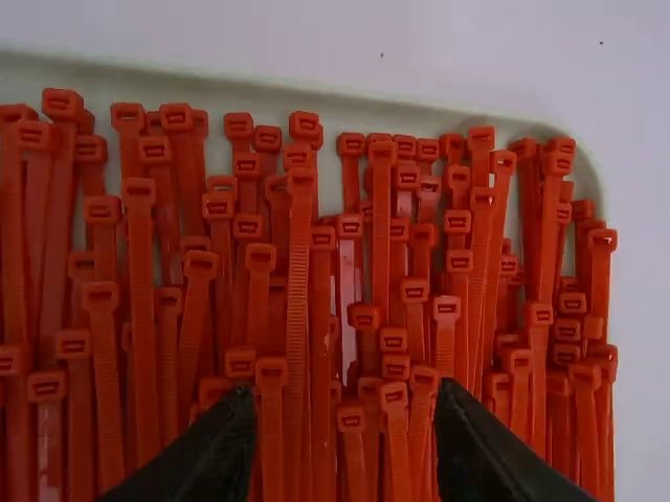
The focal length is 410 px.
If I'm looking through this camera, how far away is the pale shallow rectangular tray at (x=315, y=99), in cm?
14.1 centimeters.
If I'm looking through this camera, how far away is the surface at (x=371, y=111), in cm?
14.6 centimeters.
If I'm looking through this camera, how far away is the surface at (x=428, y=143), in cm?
15.1 centimeters.
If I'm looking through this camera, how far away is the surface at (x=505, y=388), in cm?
14.1 centimeters.
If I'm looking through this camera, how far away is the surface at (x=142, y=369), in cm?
11.8 centimeters.
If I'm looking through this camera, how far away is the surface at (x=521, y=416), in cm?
14.1 centimeters.
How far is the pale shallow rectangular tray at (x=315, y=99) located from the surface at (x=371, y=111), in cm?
2.0 centimeters.
